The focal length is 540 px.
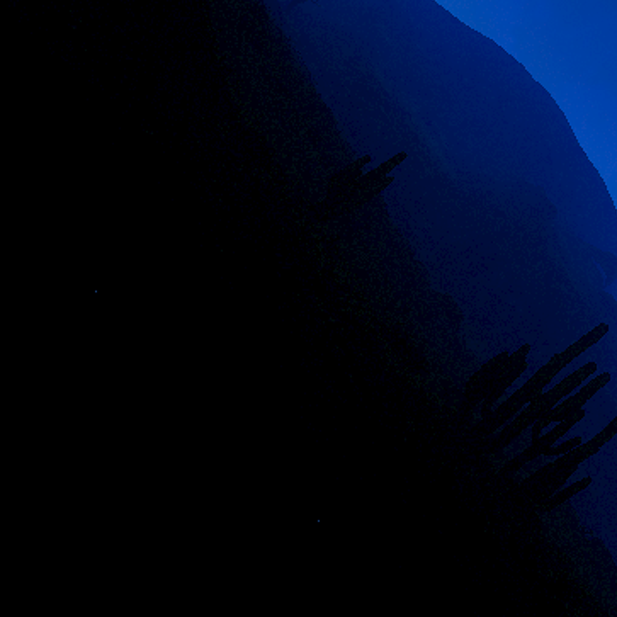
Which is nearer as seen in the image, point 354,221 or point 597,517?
point 354,221

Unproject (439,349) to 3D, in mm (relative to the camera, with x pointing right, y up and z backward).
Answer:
(7106, -2090, -29213)

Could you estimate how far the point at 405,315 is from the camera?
2746 centimetres

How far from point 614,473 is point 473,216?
2605 cm

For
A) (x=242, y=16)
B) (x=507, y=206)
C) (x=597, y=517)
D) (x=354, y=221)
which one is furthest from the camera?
(x=507, y=206)

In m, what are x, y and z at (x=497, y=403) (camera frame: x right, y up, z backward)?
(10.54, -5.15, -30.35)

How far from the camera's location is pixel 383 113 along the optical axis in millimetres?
54110

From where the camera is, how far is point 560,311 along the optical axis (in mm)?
51389

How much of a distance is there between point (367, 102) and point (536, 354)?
28927mm

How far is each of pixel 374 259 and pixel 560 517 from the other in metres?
14.4

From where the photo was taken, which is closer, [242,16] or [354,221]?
[242,16]

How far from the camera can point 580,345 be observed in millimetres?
16883

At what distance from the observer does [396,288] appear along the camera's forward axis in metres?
28.5

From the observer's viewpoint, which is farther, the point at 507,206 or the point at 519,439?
the point at 507,206

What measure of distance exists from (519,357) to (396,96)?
51160 millimetres

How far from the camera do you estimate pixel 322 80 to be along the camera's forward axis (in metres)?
52.4

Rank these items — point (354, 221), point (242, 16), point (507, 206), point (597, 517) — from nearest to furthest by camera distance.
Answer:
point (242, 16), point (354, 221), point (597, 517), point (507, 206)

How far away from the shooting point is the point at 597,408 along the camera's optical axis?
44.7 metres

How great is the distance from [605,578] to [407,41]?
6860 cm

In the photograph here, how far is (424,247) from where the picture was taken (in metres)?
46.3

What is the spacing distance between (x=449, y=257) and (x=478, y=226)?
8030 millimetres

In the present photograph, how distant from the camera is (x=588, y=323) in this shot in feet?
177

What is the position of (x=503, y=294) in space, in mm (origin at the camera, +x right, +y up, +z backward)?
(17959, 1283, -48514)
